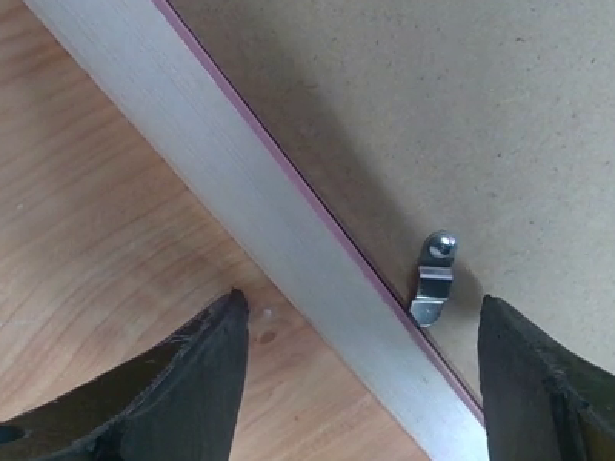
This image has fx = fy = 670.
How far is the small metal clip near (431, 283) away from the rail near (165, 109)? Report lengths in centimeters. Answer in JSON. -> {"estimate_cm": 6.9}
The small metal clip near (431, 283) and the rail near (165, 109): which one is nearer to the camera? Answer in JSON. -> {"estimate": "rail"}
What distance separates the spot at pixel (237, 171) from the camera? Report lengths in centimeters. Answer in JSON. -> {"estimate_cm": 12.0}
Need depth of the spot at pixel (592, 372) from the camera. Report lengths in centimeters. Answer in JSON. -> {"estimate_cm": 9.7}
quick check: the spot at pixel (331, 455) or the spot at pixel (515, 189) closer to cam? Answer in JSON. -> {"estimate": "spot at pixel (515, 189)"}
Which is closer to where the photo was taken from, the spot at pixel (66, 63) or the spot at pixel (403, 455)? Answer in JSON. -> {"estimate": "spot at pixel (66, 63)"}
